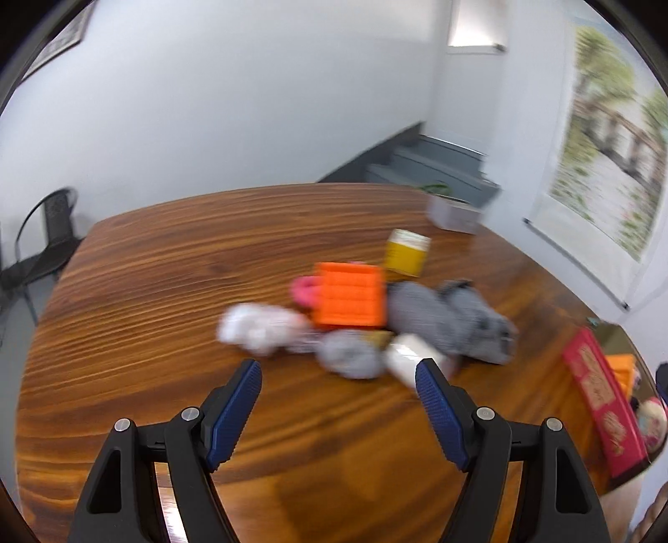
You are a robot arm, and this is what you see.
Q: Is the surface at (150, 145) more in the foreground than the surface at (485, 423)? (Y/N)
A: N
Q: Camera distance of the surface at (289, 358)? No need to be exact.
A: 223 mm
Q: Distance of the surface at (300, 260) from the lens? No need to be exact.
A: 348 mm
